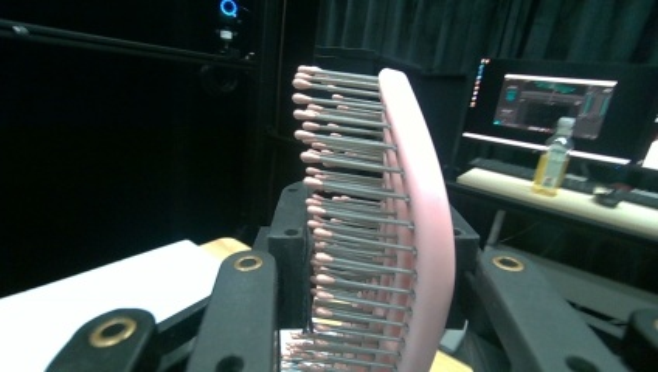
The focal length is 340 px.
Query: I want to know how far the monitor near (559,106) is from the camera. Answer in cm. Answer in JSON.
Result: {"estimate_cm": 131}
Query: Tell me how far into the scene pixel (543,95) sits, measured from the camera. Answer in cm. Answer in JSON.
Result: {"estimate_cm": 133}
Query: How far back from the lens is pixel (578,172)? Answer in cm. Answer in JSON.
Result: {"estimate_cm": 137}
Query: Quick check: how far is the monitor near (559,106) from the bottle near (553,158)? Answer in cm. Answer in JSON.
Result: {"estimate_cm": 39}
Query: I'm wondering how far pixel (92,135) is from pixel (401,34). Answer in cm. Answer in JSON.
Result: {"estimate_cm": 168}
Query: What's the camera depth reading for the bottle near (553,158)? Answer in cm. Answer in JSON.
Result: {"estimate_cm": 106}
